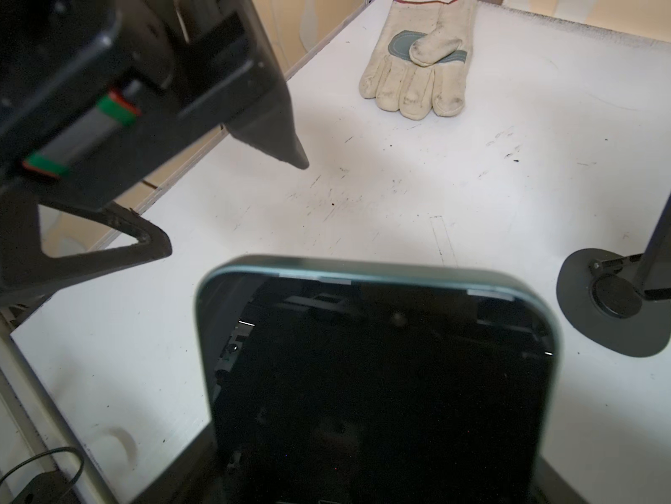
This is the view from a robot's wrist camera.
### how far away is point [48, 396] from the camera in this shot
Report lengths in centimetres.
Depth: 26.2 cm.

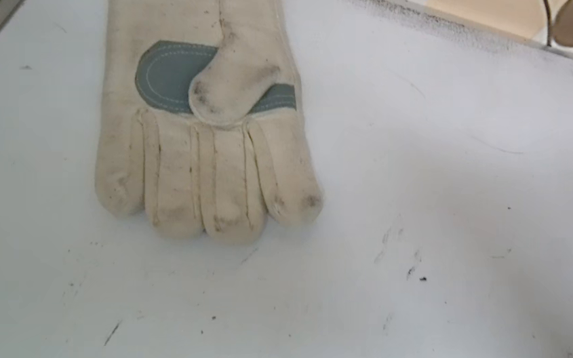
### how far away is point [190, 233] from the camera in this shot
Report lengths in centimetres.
Depth: 30.7 cm.

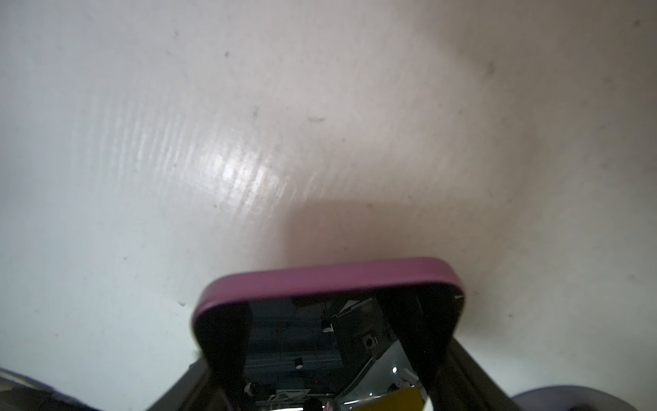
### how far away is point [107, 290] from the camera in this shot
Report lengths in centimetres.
Depth: 9.1 cm.

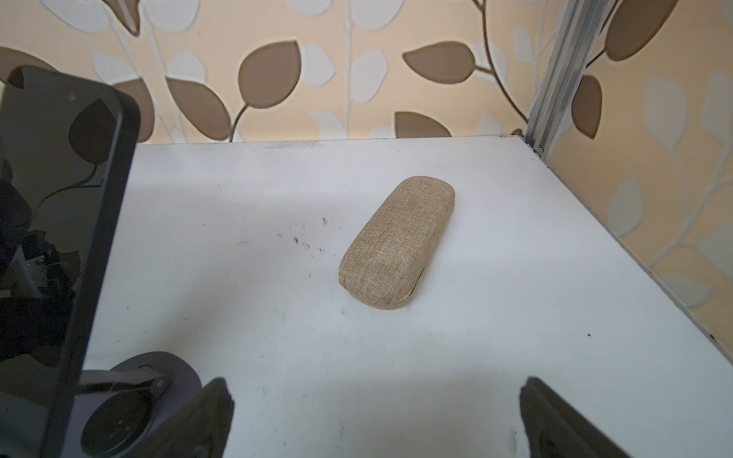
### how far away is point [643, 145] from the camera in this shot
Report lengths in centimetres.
Depth: 31.0 cm.

